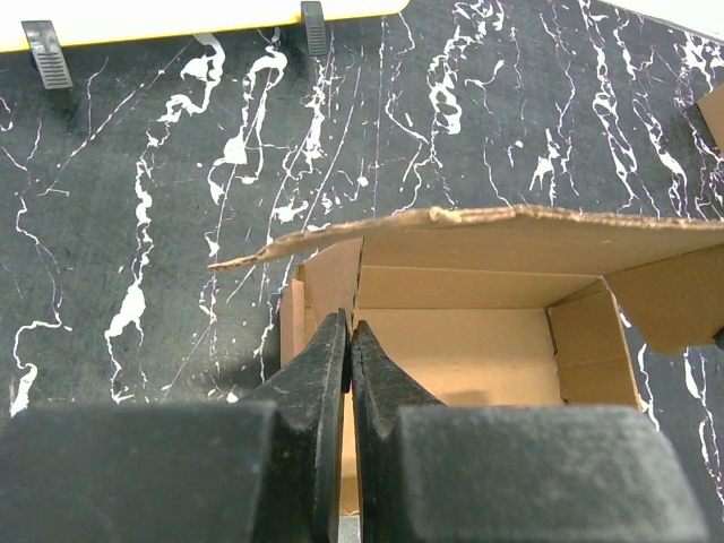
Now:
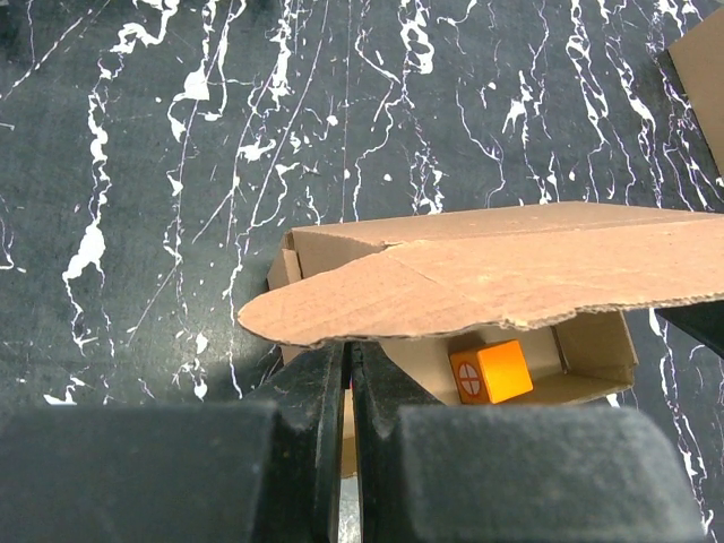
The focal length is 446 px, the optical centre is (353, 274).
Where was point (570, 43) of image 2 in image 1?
[597, 100]
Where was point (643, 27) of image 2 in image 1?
[670, 82]
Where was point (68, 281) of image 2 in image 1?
[109, 339]
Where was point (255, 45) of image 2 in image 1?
[290, 111]
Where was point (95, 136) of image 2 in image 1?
[141, 200]
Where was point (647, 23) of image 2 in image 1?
[675, 78]
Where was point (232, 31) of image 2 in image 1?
[270, 98]
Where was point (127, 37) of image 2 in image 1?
[173, 108]
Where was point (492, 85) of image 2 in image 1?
[519, 143]
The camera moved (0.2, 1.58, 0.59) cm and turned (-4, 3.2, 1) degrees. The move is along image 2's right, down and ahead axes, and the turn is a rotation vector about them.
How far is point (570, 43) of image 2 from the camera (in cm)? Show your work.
Match in image 1: (597, 100)
Lens distortion: small
With the camera's turn undone = (597, 100) rotated by (4, -3.2, -1) degrees = (569, 65)
Shift in y = 65 − 43 = 22 px
Pixels from centre = 65 − 274 = -209 px
Depth = (focal length × move down − pixels from centre × move ahead) ÷ shift = (446 × 1.58 − (-209) × 0.59) ÷ 22 = (704.68 − (-123.31)) ÷ 22 = 827.99 ÷ 22 = 37.6 cm
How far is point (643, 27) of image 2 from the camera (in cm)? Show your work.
Match in image 1: (670, 82)
Lens distortion: small
With the camera's turn undone = (670, 82) rotated by (4, -3.2, -1) degrees = (640, 47)
Shift in y = 47 − 27 = 20 px
Pixels from centre = 47 − 274 = -227 px
Depth = (focal length × move down − pixels from centre × move ahead) ÷ shift = (446 × 1.58 − (-227) × 0.59) ÷ 20 = (704.68 − (-133.93)) ÷ 20 = 838.61 ÷ 20 = 41.9 cm
